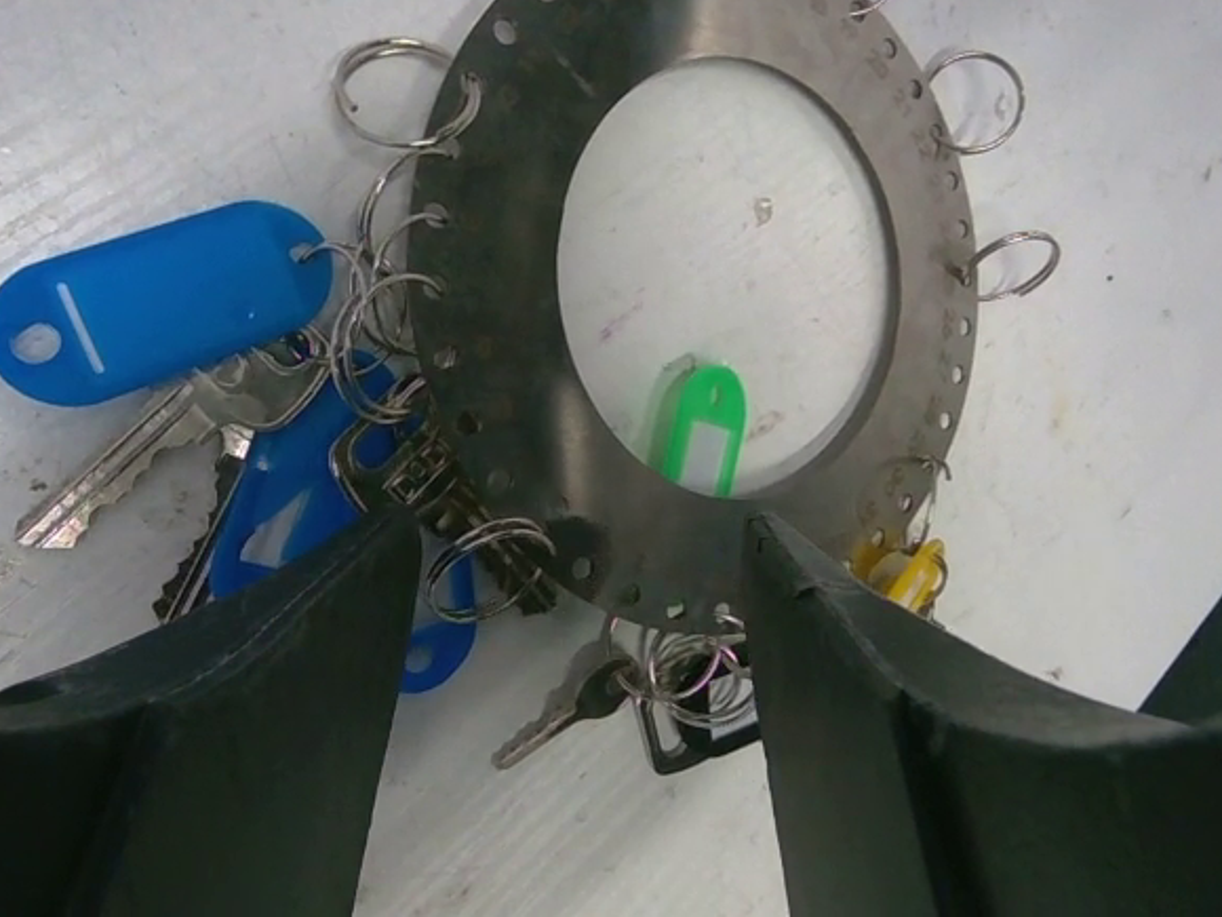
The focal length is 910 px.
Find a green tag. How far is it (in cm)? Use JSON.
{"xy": [702, 416], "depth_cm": 18.3}
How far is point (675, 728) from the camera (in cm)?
18.9
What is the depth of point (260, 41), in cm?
14.1
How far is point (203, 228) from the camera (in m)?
0.14
